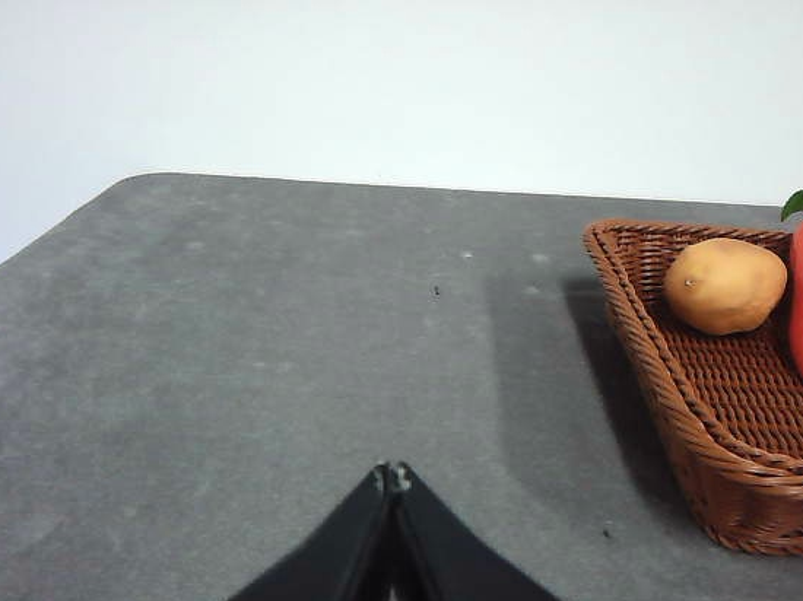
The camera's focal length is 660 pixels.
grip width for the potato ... 2.6 inches
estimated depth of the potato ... 16.1 inches
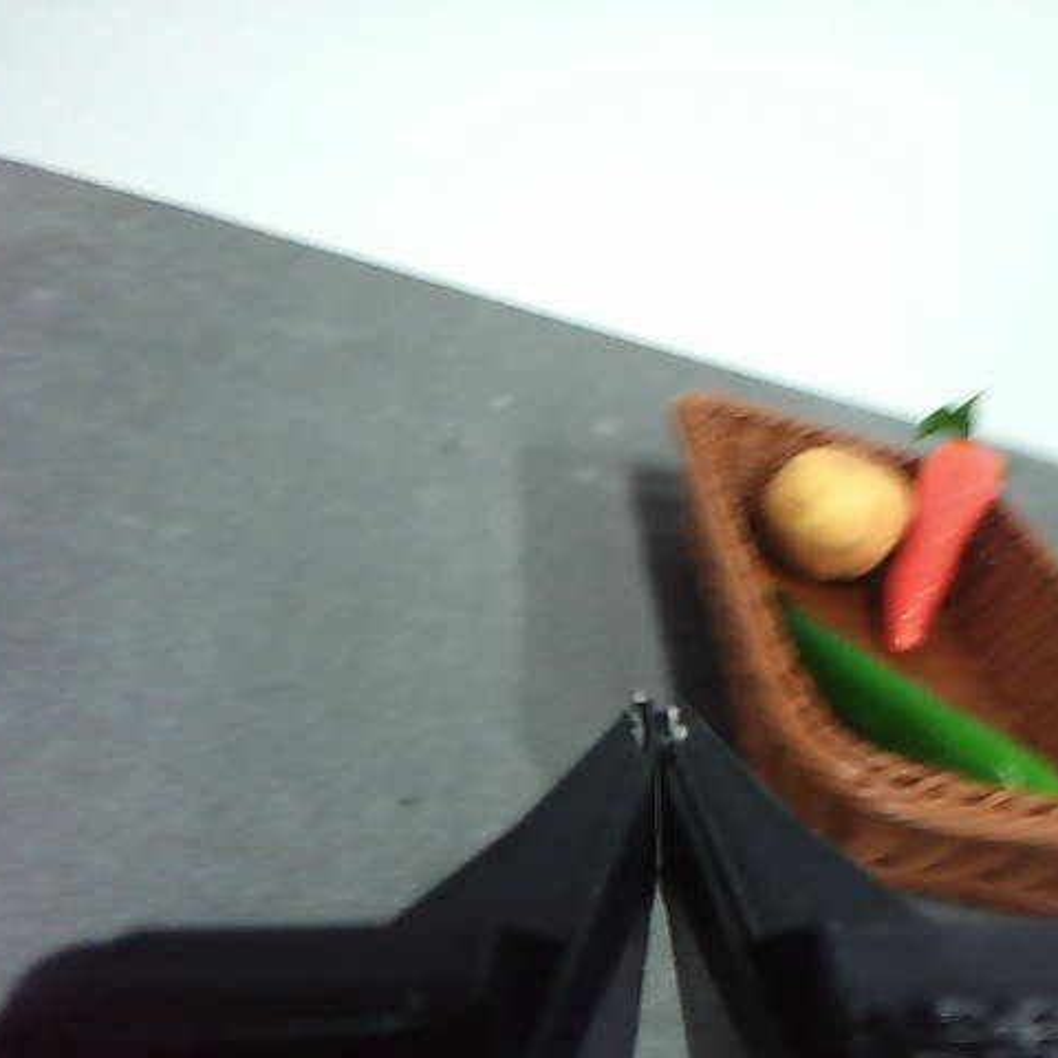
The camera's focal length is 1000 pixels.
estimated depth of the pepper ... 14.5 inches
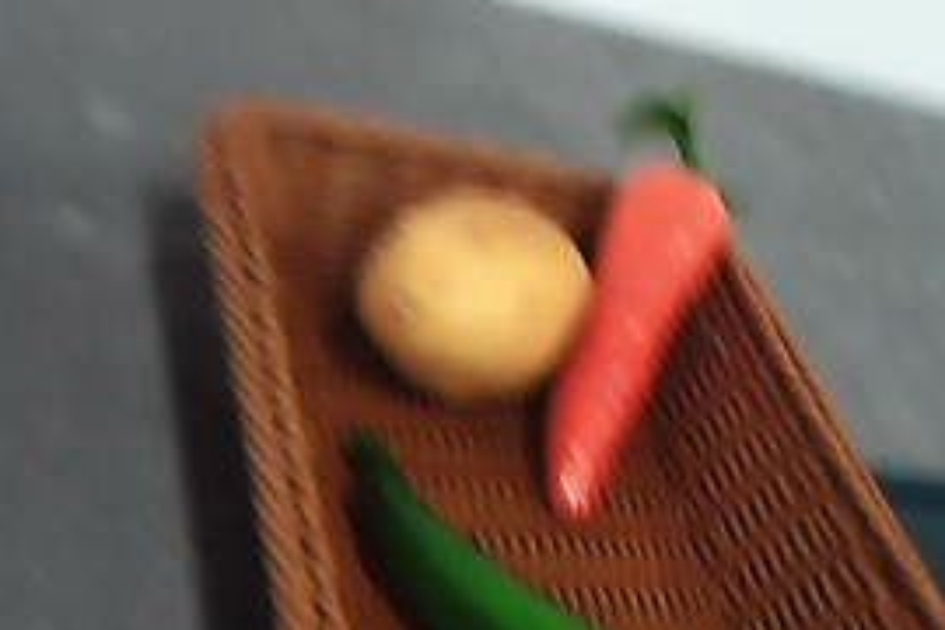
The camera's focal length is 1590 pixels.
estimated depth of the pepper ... 16.2 inches
